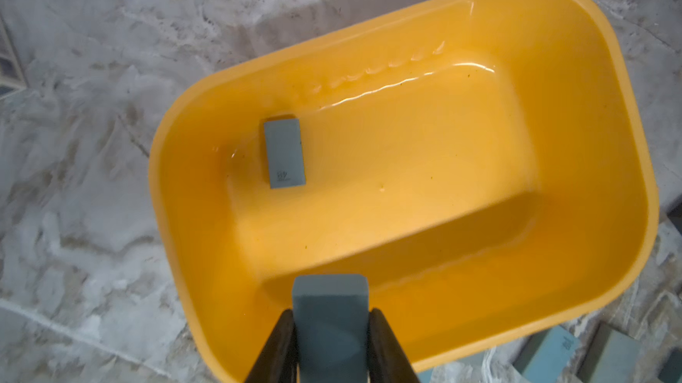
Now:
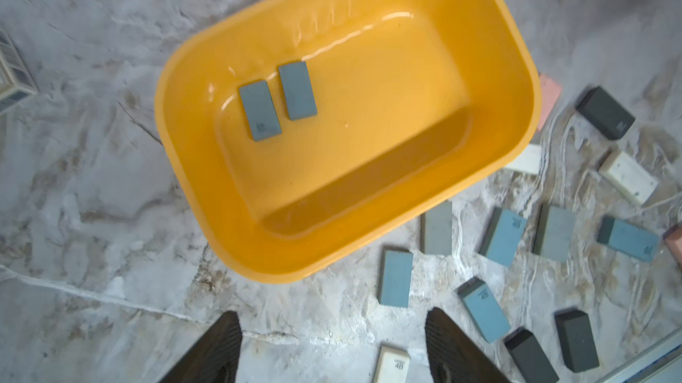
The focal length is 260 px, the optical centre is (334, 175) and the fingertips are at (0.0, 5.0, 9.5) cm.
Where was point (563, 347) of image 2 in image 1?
out of view
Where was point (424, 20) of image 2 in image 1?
[503, 76]
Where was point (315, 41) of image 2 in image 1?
[362, 82]
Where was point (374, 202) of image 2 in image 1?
[401, 290]
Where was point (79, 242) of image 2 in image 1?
[56, 269]
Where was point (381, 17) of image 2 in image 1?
[449, 65]
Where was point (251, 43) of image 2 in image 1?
[283, 83]
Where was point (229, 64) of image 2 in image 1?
[253, 103]
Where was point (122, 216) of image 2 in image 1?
[107, 248]
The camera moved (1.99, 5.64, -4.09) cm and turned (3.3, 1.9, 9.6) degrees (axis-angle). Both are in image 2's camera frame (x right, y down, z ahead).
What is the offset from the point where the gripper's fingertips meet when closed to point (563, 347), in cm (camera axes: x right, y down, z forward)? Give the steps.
Match in image 1: out of view, so can't triangulate
Depth by eye ~ 23.0 cm
Right of the camera ~ 20.4 cm
Down from the camera ~ 14.3 cm
Offset = (right, down, depth) - fingertips = (20.4, 14.3, 23.0) - (0.0, 5.0, 9.5) = (20.4, 9.3, 13.5) cm
Would closing now pinch that exact spot? no
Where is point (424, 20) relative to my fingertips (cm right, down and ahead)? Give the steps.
Match in image 1: (503, 76)
Lens distortion: small, but non-square pixels can throw off triangulation
Depth by eye ~ 23.4 cm
Right of the camera ~ 8.1 cm
Down from the camera ~ -13.1 cm
Offset = (right, down, depth) - fingertips = (8.1, -13.1, 23.4) - (0.0, 5.0, 9.5) = (8.1, -18.1, 13.9) cm
Would closing now pinch that exact spot? no
